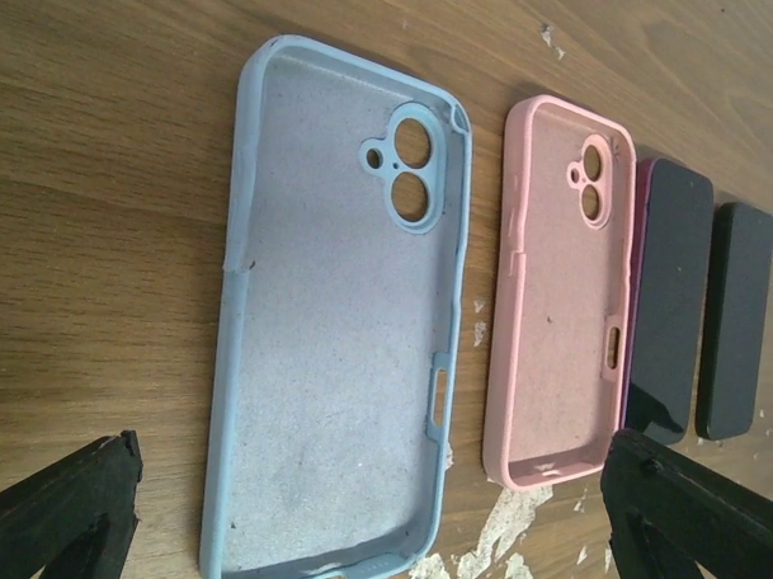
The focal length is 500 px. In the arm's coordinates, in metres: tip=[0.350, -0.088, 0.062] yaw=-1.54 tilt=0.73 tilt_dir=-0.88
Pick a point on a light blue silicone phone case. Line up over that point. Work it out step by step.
Light blue silicone phone case: at (335, 333)
Spot straight below the gripper: (266, 411)
Gap right in the image ≈ 0.022 m
Gap up in the image ≈ 0.019 m
Image right, in the arm's axes = (cos(yaw), sin(yaw)) = (cos(-1.54), sin(-1.54)) = (0.031, -1.000)
Image up, in the arm's axes = (-sin(yaw), cos(yaw)) = (1.000, 0.031)
Move = gap right · image right + gap up · image up = 0.022 · (0.031, -1.000) + 0.019 · (1.000, 0.031) = (0.020, -0.021) m
Target = tip + move = (0.350, -0.088) + (0.020, -0.021) = (0.370, -0.109) m
Distance to move = √(0.020² + (-0.021)²) = 0.029 m
Already lined up (within 0.02 m)? 0.029 ≥ 0.02, so no
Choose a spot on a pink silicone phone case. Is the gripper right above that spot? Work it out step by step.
Pink silicone phone case: at (570, 295)
Spot straight below the gripper: (266, 411)
Gap right in the image ≈ 0.138 m
Gap up in the image ≈ 0.027 m
Image right, in the arm's axes = (cos(yaw), sin(yaw)) = (cos(-1.54), sin(-1.54)) = (0.031, -1.000)
Image up, in the arm's axes = (-sin(yaw), cos(yaw)) = (1.000, 0.031)
Move = gap right · image right + gap up · image up = 0.138 · (0.031, -1.000) + 0.027 · (1.000, 0.031) = (0.031, -0.137) m
Target = tip + move = (0.350, -0.088) + (0.031, -0.137) = (0.381, -0.225) m
Distance to move = √(0.031² + (-0.137)²) = 0.140 m
Lined up (within 0.02 m)? 0.140 ≥ 0.02, so no
